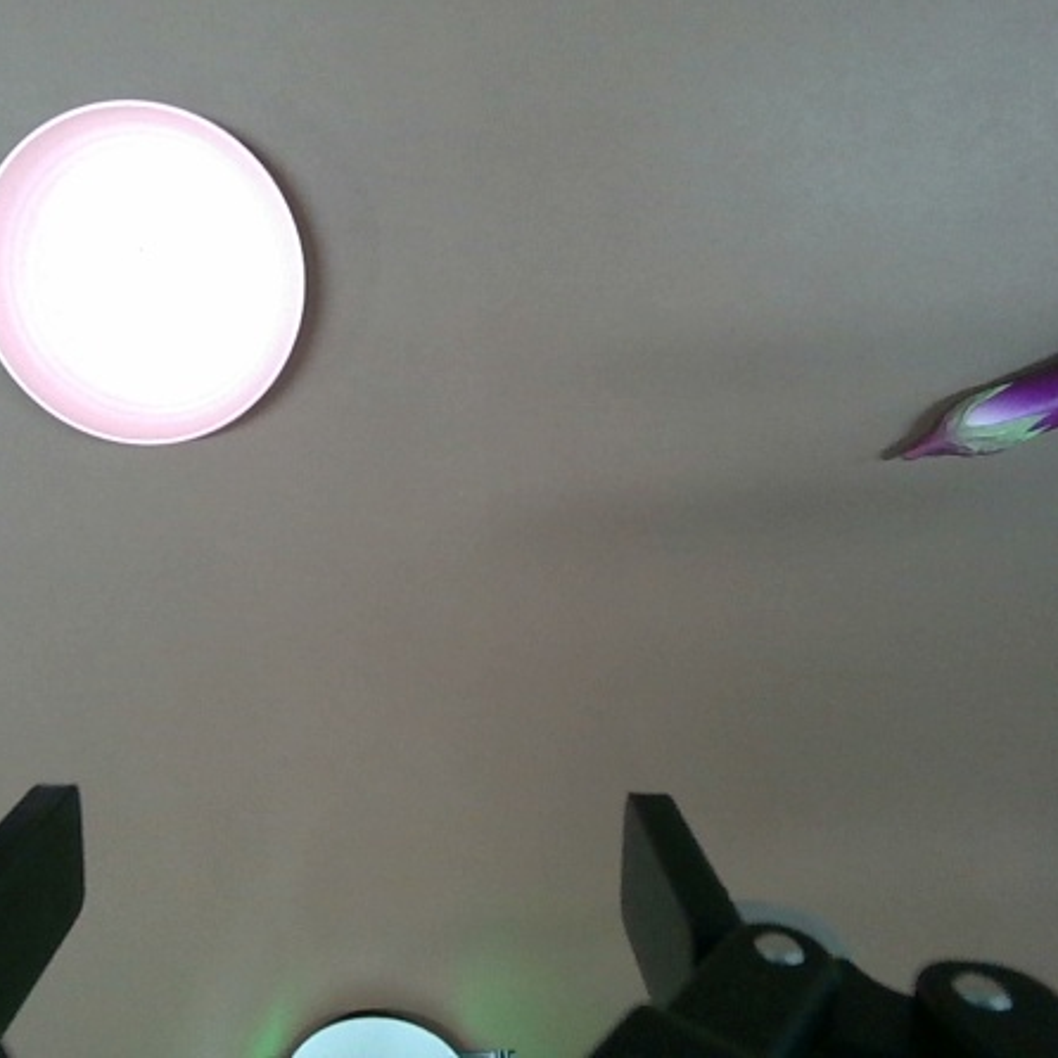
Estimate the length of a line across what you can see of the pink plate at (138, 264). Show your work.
Physical span ≈ 19.7 cm
Edges: (137, 103), (137, 442)
Apparent span = 442 - 103 = 339 px
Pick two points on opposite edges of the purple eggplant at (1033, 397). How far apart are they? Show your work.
Physical span ≈ 3.8 cm
Edges: (1023, 372), (1048, 431)
Apparent span = √((1048 - 1023)² + (431 - 372)²) = 64 px
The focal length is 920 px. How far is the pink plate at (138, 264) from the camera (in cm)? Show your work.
Distance = focal length · physical span / apparent span = 920 · 19.7 / 339 = 53.5 cm
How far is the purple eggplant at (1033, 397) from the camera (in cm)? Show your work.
Distance = focal length · physical span / apparent span = 920 · 3.8 / 64 = 54.6 cm
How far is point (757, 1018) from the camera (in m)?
0.092
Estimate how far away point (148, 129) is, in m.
0.531
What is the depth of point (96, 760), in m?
0.645
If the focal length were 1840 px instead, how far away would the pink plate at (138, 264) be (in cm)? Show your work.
Distance = focal length · physical span / apparent span = 1840 · 19.7 / 339 = 106.9 cm
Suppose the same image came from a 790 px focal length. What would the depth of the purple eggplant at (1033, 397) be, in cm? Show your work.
Distance = focal length · physical span / apparent span = 790 · 3.8 / 64 = 46.9 cm
